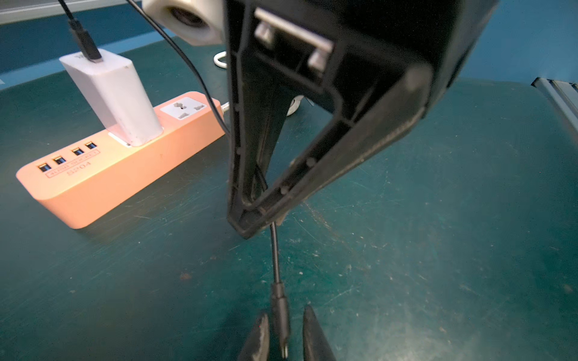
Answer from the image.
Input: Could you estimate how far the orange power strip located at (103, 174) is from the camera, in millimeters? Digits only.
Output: 141
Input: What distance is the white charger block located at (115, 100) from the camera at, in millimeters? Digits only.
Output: 137
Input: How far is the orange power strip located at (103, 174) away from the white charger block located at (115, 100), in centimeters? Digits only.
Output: 4.9
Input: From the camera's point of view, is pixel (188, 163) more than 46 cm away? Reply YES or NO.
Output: NO
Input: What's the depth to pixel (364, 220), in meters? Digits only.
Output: 0.159
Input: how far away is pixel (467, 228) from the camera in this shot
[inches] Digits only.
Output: 6.2
